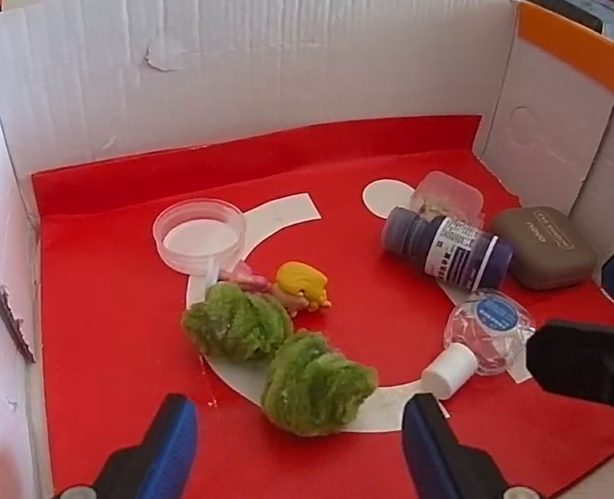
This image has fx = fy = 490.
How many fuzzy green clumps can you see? Two
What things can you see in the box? Green fuzzy clumps, a small yellow-haired figurine, a purple bottle, a brown case, a clear round container, a white cylinder, a shallow clear dish and a small clear box
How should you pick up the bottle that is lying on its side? Close your jaws across its rounded sides and grip firmly enough that it doesn't roll away.
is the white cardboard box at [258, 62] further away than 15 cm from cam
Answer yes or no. Yes
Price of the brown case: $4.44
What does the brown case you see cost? $4.44
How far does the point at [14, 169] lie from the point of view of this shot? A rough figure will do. Maybe 20 cm.
